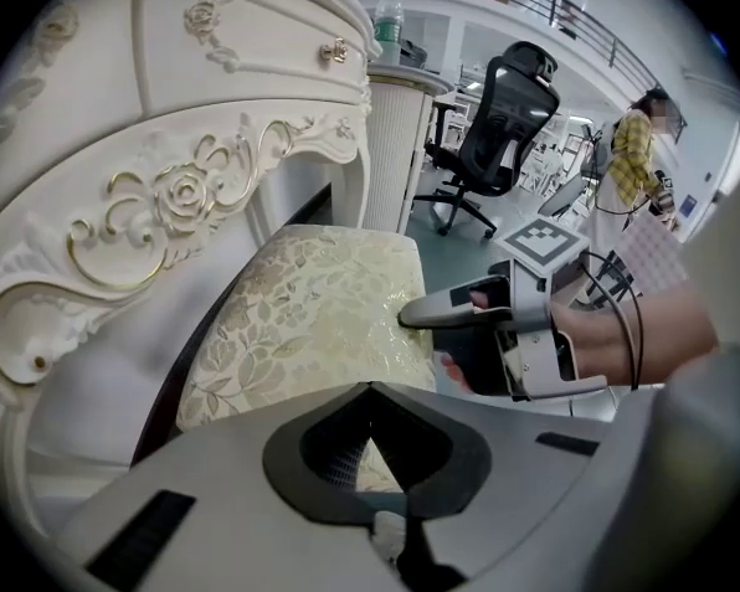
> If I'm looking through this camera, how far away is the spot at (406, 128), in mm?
About 528 mm.
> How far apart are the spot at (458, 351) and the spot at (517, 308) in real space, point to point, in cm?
My estimate is 9.3 cm.
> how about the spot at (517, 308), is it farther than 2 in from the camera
Yes.
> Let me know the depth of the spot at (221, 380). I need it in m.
It's about 0.136 m away.
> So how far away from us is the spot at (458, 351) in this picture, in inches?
7.5 in or so.
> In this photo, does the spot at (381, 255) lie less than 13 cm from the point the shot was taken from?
No.
